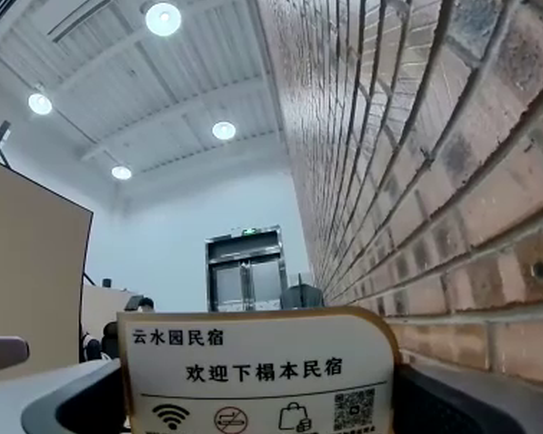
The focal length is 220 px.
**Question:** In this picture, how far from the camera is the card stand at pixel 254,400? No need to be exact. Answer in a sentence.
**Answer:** It's about 7 cm away.

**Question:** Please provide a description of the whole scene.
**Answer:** The photograph looks upward inside a tall room with a white ceiling, round lights that are switched on, and a brick wall along the right side. In the foreground, a pale sign with Chinese text and several printed symbols stands between the dark jaws of a gripper. Behind it are metal-framed double doors in a white wall, and a beige panel stands on the left.

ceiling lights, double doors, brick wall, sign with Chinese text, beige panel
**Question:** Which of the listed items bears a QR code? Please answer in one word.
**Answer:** Sign

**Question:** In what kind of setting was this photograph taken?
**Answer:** It was taken indoors, in a high-ceilinged room with white walls and a brick wall on one side.

